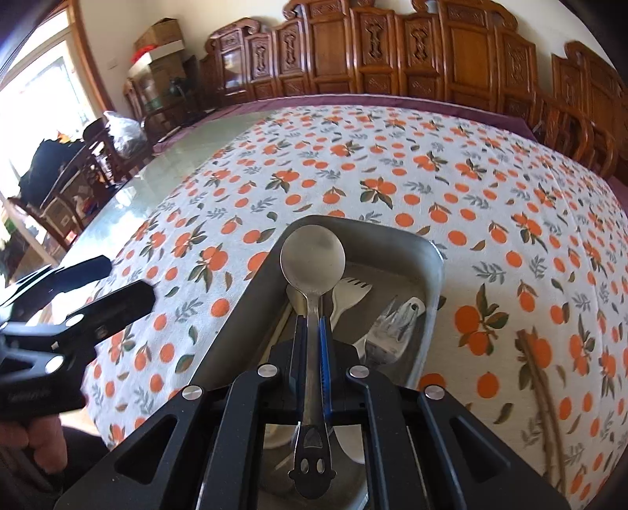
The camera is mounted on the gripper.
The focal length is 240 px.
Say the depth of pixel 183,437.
4.7 cm.
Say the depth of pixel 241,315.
16.2 cm.
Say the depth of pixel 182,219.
34.0 cm.
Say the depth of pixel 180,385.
17.9 cm.
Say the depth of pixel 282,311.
20.4 cm.
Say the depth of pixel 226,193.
35.3 cm.
